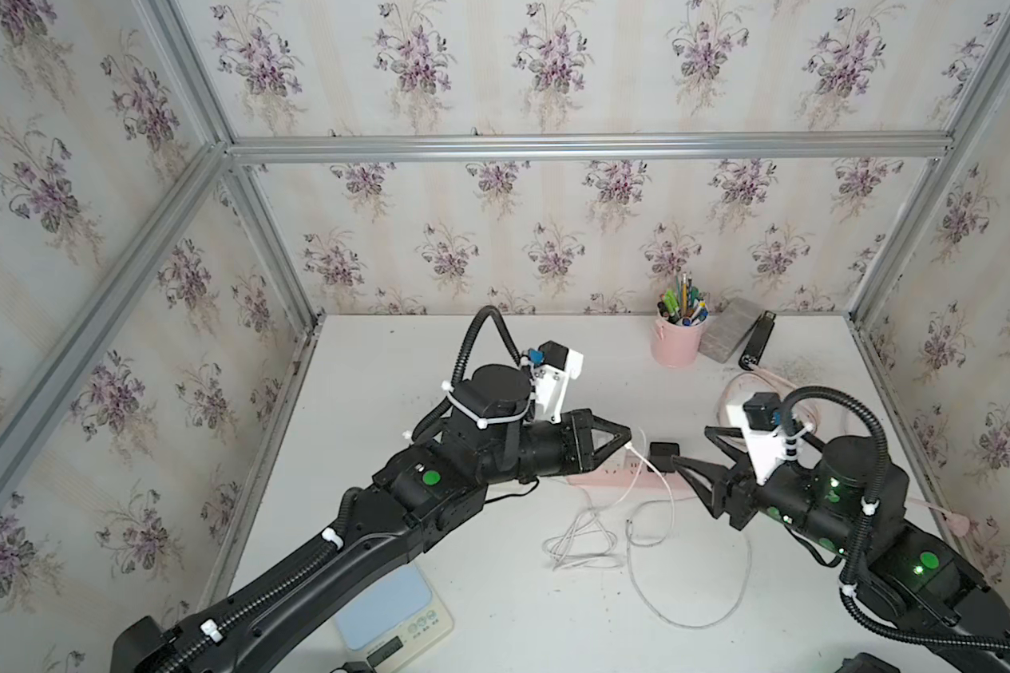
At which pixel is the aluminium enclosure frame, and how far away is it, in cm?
(229, 155), 93.1 cm
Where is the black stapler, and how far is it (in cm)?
(762, 329), 118.8 cm
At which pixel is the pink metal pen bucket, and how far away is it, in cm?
(675, 346), 111.4 cm
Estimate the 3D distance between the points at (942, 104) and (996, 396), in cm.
47.1
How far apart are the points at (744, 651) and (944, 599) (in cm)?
39.7
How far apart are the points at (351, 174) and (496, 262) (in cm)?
30.1
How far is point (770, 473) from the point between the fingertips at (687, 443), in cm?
11.1
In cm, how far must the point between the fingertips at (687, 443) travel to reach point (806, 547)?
16.7
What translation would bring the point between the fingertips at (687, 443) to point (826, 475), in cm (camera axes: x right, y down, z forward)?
9.1, 0.8, -16.7
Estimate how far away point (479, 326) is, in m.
0.538
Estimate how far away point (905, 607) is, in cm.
49.8
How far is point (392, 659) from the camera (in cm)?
78.4
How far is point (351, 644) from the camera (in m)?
0.785
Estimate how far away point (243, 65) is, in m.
0.870
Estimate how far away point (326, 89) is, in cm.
90.7
